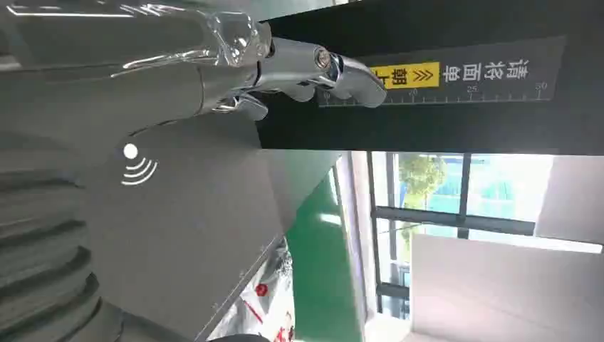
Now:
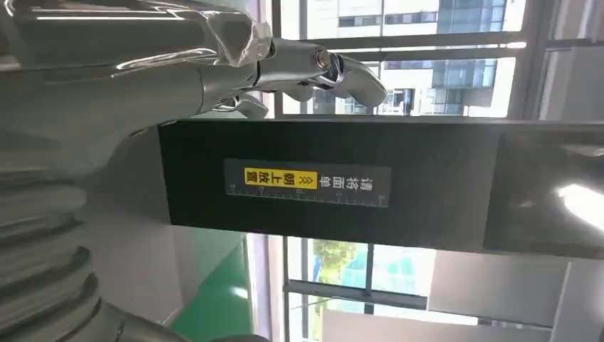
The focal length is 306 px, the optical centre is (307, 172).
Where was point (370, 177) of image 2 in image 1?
[525, 58]
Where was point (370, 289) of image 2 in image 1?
[465, 214]
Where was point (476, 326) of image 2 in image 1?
[598, 254]
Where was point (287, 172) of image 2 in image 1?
[396, 68]
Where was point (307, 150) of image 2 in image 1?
[424, 32]
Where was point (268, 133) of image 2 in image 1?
[369, 17]
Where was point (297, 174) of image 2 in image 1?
[410, 68]
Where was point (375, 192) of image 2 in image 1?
[531, 79]
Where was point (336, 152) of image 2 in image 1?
[470, 26]
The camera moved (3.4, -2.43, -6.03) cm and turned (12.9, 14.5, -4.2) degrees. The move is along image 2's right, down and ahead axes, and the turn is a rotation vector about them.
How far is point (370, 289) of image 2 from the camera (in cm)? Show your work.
In image 1: (465, 214)
Lens distortion: small
Without the rotation = (465, 214) rotated by (-12.9, -14.5, 4.2) degrees = (377, 289)
Disparity in x = 377 − 370 = 7 px, too small to triangulate
Depth by eye ≈ 210.8 cm
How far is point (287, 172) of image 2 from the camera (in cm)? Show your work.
In image 1: (396, 68)
Lens distortion: small
Without the rotation = (396, 68) rotated by (-12.9, -14.5, 4.2) degrees = (318, 147)
Disparity in x = 318 − 287 = 31 px
Pixels from centre = 318 − 307 = 11 px
Depth = (focal length × move right − pixels from centre × move ahead) / disparity = (306 × 3.4 − 11 × (-6.03)) / 31 = (1040.4 − (-66.33)) / 31 = 1106.73 / 31 = 35.7 cm
